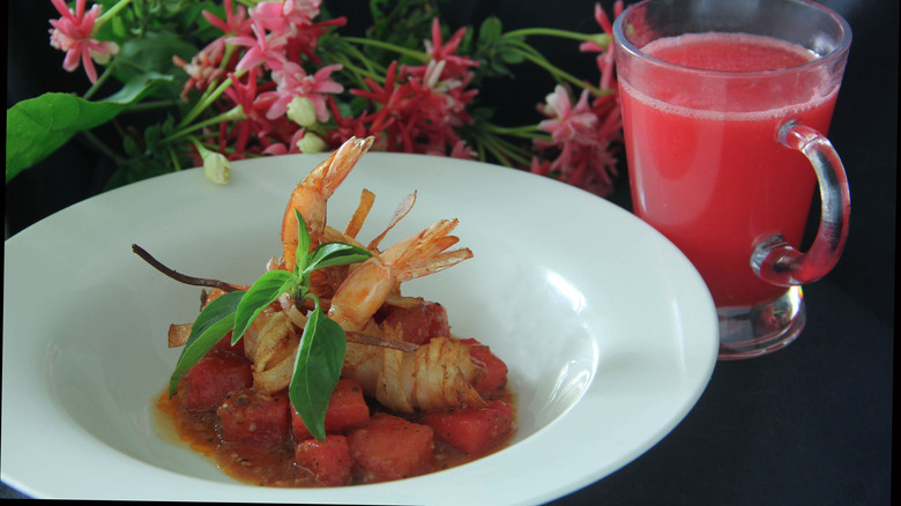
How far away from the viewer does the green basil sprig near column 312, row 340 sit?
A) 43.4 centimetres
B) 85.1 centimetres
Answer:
A)
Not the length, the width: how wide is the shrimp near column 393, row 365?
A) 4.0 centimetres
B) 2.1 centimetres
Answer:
A)
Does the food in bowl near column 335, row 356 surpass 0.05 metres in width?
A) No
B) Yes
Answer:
B)
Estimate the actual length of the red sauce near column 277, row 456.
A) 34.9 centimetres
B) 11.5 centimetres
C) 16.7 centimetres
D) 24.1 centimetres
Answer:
B)
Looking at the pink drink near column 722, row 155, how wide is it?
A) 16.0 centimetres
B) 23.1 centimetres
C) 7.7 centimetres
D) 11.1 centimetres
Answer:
C)
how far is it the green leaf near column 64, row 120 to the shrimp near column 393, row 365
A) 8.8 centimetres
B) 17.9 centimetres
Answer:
B)
